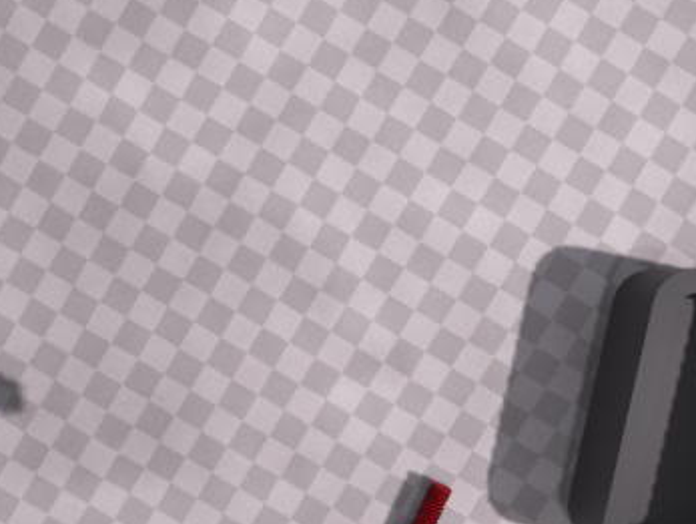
[request] Is pixel <21, 412> out past 44cm from the camera?
a) Yes
b) No
[reply] b
[request] Depth of pixel <305, 372> from the viewer?
a) 51cm
b) 28cm
[reply] b
[request] How far does pixel <217, 149> lie from the point of view of this shot?
a) 19cm
b) 12cm
c) 28cm
d) 8cm
[reply] c
[request] the depth at pixel <584, 332>?
a) 19cm
b) 28cm
[reply] b
[request] Report the depth value at pixel <163, 161>.
a) 17cm
b) 28cm
[reply] b
[request] I want to know how far pixel <257, 462> is from the camera.
a) 90cm
b) 28cm
c) 41cm
d) 61cm
[reply] b
